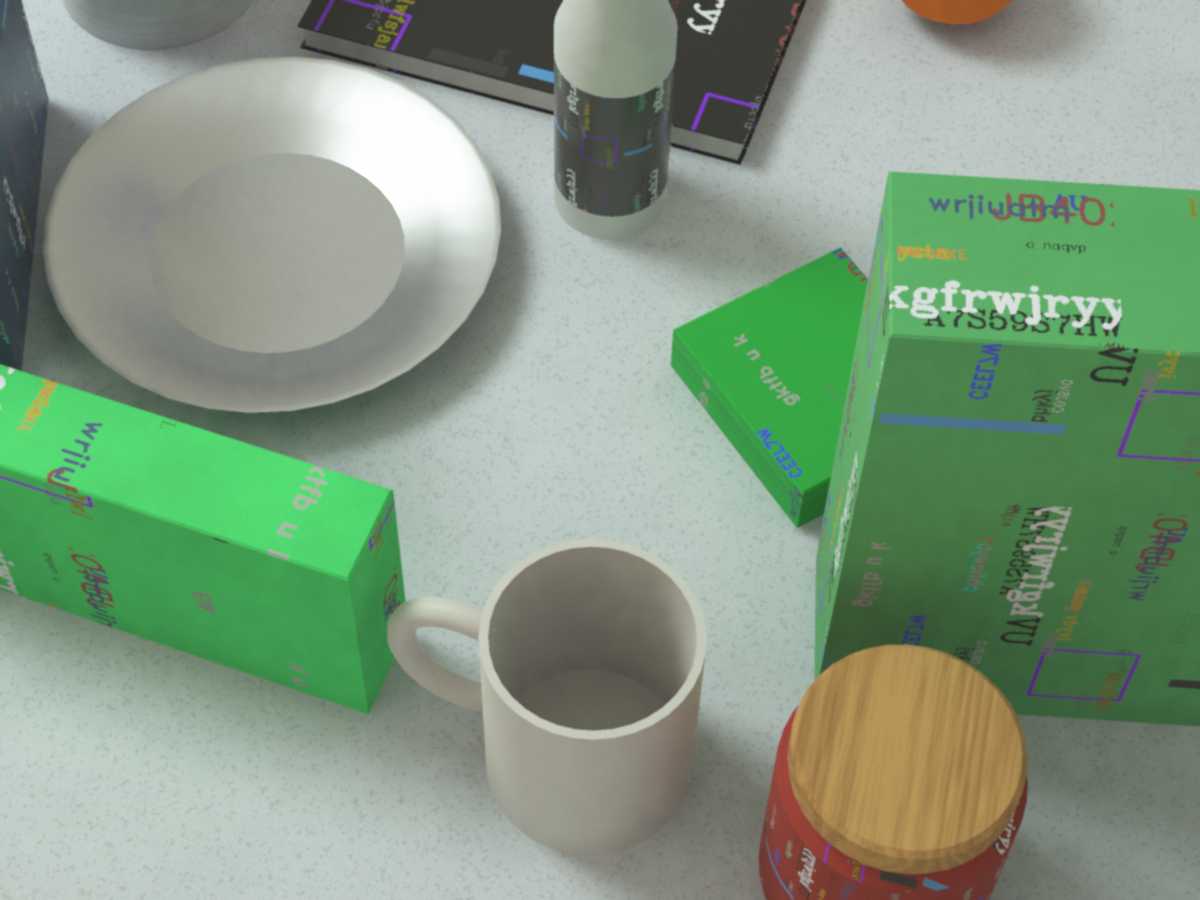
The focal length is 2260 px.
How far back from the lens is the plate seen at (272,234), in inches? The z-distance from the camera to the plate seen at (272,234) is 36.2 inches.
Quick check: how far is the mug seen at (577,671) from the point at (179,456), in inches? Measured point to point, the mug seen at (577,671) and the point at (179,456) are 6.5 inches apart.
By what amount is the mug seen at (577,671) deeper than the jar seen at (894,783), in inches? Behind the jar seen at (894,783), at a greater camera distance, sits the mug seen at (577,671), by 4.9 inches.
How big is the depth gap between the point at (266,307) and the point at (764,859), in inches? Seen from the camera, the point at (266,307) lies further off than the point at (764,859) by about 5.8 inches.
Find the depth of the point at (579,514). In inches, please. The point at (579,514) has a depth from the camera of 33.6 inches.
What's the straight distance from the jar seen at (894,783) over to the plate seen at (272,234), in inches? Straight-line distance, the jar seen at (894,783) to the plate seen at (272,234): 14.7 inches.
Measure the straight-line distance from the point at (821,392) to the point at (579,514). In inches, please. The distance separating the point at (821,392) and the point at (579,514) is roughly 4.0 inches.
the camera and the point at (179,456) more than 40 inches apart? no
